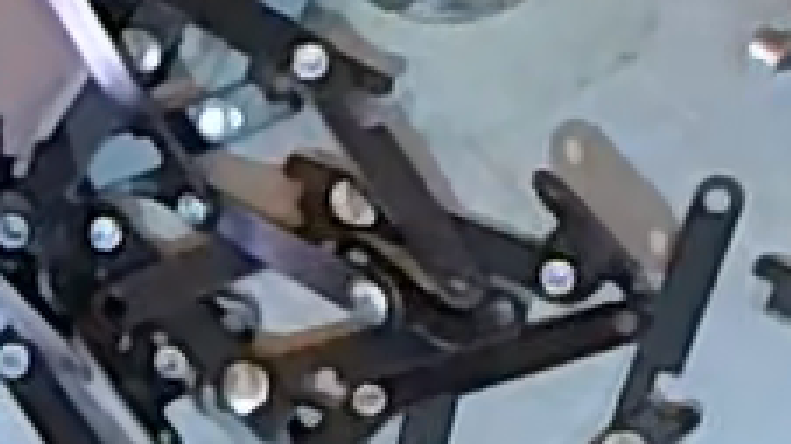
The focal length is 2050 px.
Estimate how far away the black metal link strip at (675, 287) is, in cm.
34.9
